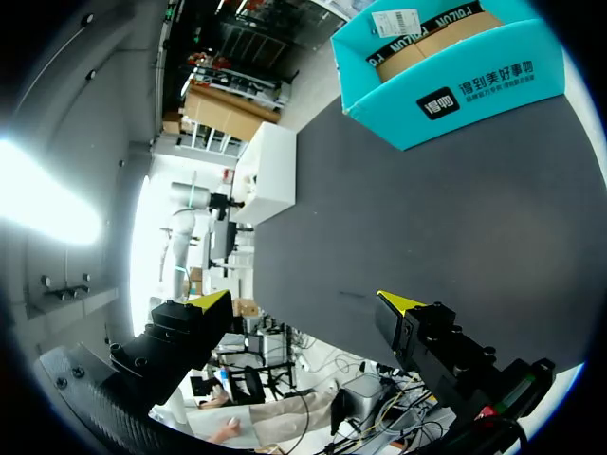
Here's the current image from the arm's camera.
1. The white shoebox @ (x=270, y=171) is how far from the camera in centimeters? Answer in JSON.
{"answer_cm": 64}
2. The surface at (x=257, y=342) is how far from the camera in centimeters? Answer in JSON.
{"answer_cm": 183}
3. The surface at (x=360, y=342) is how far from the camera in centimeters? Answer in JSON.
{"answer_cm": 36}
4. The surface at (x=205, y=254) is how far from the camera in centimeters? Answer in JSON.
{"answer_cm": 304}
